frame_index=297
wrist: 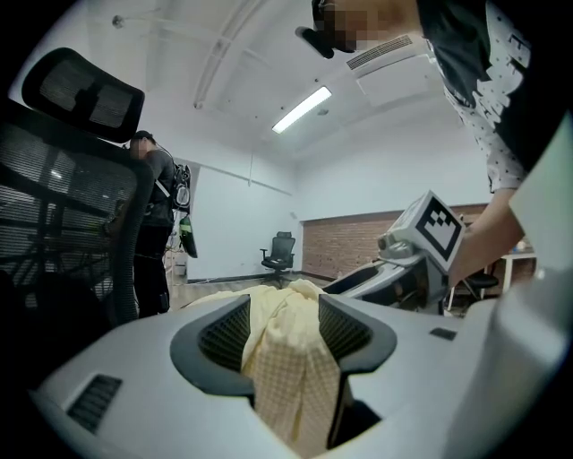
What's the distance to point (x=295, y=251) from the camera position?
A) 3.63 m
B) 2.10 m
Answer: A
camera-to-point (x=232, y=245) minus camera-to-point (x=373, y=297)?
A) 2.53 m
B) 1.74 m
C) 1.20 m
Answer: A
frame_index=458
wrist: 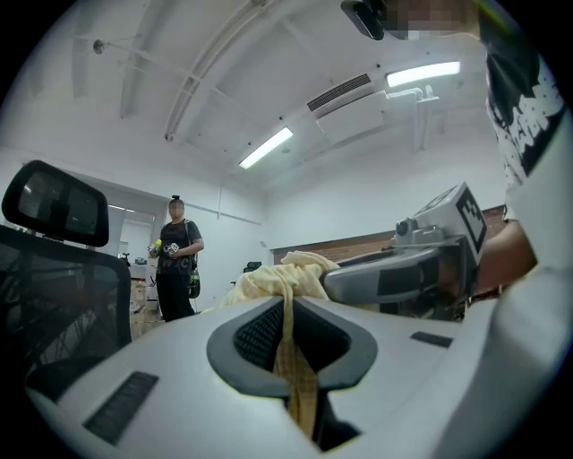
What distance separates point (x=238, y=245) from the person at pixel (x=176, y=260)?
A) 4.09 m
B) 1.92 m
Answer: B
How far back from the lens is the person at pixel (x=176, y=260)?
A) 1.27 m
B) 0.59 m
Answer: A
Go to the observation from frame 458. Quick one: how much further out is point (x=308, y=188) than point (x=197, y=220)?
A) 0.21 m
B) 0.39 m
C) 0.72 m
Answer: C
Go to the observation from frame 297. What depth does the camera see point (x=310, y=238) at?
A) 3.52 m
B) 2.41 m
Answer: A
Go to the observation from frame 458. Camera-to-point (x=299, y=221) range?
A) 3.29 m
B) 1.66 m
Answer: A
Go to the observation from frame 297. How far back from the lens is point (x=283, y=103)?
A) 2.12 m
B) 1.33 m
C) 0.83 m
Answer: A
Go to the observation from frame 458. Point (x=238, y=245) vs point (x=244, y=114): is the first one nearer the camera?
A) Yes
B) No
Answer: B
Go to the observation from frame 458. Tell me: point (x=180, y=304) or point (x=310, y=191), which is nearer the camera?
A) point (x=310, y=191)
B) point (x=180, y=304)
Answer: B
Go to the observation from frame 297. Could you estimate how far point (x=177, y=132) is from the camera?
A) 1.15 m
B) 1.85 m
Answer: B
